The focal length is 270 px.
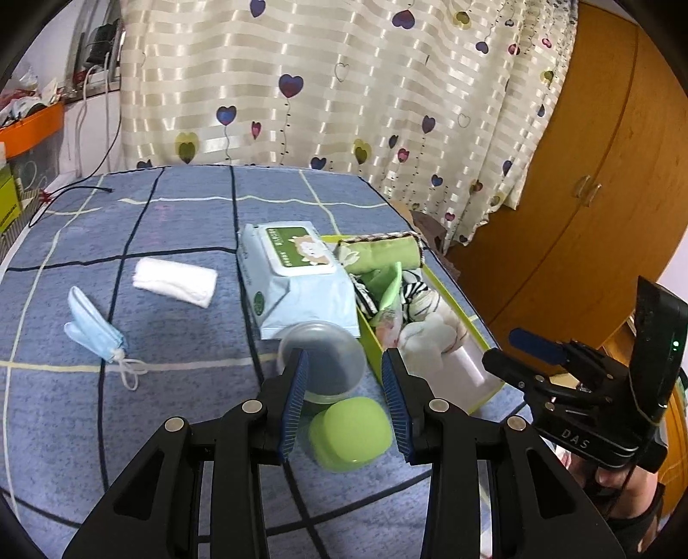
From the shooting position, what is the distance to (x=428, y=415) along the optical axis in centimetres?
7.4

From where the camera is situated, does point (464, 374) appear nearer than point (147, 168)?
Yes

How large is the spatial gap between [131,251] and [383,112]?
66.9 centimetres

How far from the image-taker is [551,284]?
767 mm

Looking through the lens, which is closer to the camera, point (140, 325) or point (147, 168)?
point (140, 325)

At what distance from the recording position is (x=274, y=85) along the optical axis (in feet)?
1.596

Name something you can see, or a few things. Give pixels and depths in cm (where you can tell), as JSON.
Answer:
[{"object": "green-rimmed tray", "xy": [371, 344], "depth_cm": 26.7}, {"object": "lime-green lid", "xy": [351, 434], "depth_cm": 16.0}, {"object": "rolled white towel", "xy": [175, 283], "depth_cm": 24.6}, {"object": "blue face mask", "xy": [93, 329]}, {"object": "clear round tub", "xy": [320, 363]}, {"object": "blue checked bedcover", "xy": [172, 409], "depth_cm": 17.6}]

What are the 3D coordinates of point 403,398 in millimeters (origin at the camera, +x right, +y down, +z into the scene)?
(21, 38, 84)

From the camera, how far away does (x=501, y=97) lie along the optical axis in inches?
23.10

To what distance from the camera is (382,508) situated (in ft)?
0.548

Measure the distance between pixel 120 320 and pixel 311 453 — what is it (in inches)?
9.26

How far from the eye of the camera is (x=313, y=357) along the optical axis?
20.2 centimetres

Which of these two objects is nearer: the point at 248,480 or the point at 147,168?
the point at 248,480

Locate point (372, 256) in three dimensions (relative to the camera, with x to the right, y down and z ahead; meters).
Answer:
(0.039, -0.041, 0.339)

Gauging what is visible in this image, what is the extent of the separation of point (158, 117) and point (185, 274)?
17.82 inches

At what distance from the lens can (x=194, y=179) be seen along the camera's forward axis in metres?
0.437

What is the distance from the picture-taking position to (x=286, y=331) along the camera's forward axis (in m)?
0.234

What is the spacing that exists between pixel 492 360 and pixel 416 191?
0.886 metres
